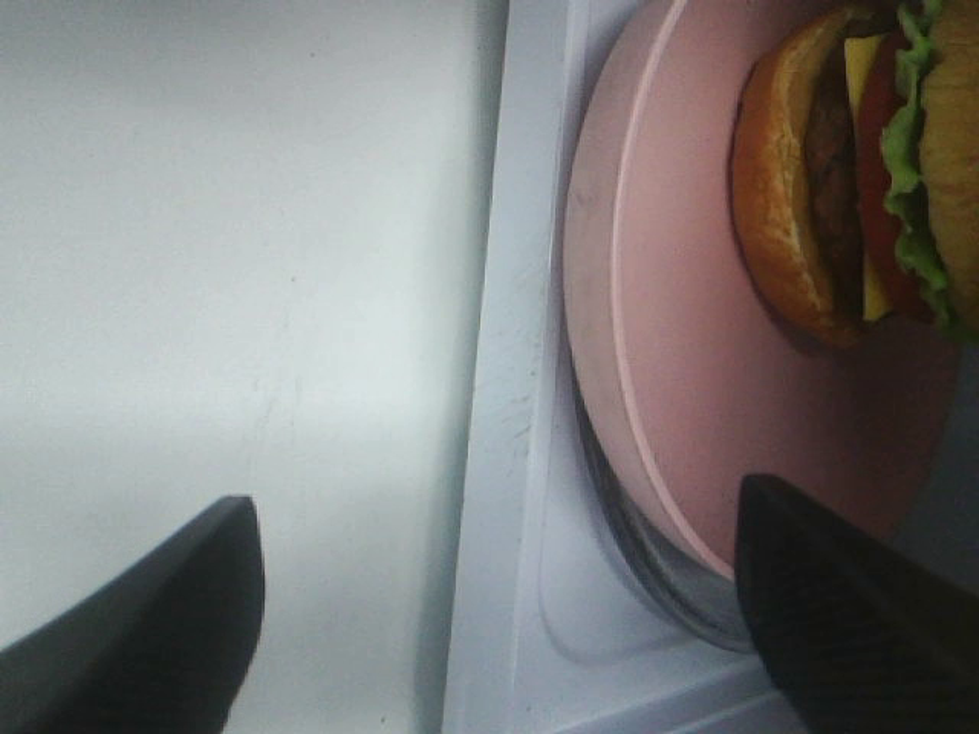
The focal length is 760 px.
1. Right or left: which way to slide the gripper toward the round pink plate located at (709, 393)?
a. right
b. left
a. right
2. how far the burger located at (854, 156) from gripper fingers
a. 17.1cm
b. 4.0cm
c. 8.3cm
a. 17.1cm
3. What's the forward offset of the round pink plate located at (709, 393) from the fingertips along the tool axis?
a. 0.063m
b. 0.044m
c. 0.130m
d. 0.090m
c. 0.130m
